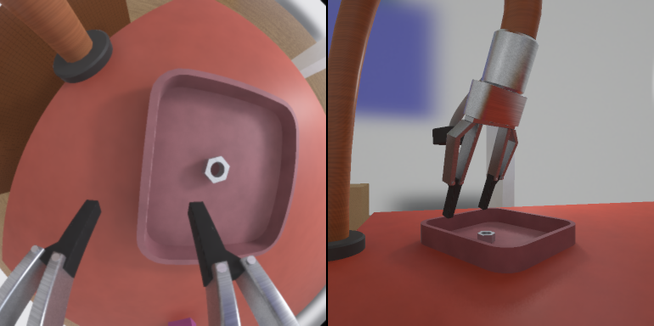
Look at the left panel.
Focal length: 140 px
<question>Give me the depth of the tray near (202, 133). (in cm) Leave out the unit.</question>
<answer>15.4</answer>
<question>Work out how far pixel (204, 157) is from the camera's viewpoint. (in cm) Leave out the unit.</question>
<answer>15.5</answer>
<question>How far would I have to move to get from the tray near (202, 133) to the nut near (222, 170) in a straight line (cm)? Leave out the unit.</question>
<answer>4.6</answer>
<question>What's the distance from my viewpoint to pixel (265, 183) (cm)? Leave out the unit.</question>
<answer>16.0</answer>
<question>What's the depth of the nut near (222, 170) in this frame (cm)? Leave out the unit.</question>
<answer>15.0</answer>
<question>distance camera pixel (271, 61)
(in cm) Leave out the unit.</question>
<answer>15.4</answer>
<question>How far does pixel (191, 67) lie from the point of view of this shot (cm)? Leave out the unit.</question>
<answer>15.2</answer>
